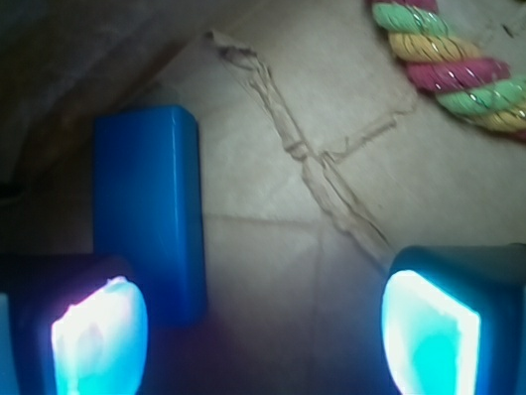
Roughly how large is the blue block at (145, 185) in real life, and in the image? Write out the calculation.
True size ≈ 6.2 cm
Edge pixels: (142, 110), (152, 322)
Size in the image = √((152 - 142)² + (322 - 110)²) = 212 px
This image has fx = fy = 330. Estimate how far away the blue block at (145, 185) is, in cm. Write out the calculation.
Distance = focal length · true size / size in the image = 330 · 6.2 / 212 = 9.7 cm
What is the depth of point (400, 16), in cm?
9.5
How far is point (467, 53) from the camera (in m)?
0.09
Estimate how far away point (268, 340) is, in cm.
9.6
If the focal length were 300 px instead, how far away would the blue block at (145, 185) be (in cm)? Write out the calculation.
Distance = focal length · true size / size in the image = 300 · 6.2 / 212 = 8.8 cm
